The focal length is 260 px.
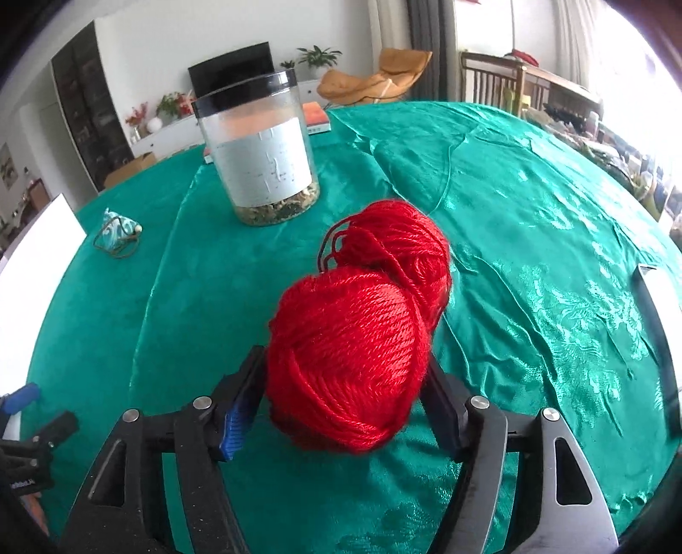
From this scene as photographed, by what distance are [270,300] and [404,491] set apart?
0.126 meters

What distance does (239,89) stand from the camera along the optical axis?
12.6cm

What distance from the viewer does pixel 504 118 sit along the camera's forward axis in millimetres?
398

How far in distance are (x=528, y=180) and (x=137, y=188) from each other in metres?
0.611

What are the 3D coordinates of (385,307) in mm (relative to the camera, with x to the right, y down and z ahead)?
(15, 8, 83)

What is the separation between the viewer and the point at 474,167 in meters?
0.241

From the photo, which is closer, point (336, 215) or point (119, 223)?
point (336, 215)

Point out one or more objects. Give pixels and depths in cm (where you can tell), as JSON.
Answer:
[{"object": "red yarn skein", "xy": [358, 341], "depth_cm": 7.7}, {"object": "green tablecloth", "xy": [533, 222], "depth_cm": 17.5}, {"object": "clear jar", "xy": [260, 154]}]

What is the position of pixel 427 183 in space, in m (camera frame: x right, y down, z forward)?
(0.083, -0.091, 0.220)

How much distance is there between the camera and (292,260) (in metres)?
0.176

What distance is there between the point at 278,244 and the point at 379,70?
2394mm

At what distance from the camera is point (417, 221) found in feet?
0.341

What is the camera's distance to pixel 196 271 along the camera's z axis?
0.183 m

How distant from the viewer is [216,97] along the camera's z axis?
12.7 centimetres

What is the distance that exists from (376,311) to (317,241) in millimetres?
113

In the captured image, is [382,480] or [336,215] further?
[336,215]

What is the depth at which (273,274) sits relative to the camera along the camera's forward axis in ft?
0.555

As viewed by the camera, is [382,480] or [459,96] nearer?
[382,480]
